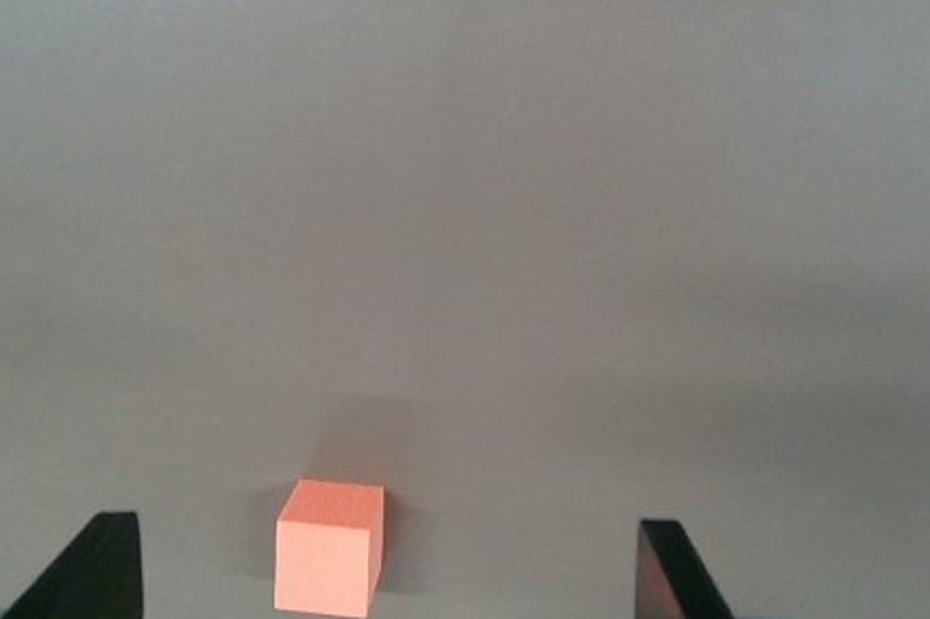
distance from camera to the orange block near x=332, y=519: 54.2 cm
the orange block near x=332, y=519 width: 6.7 cm
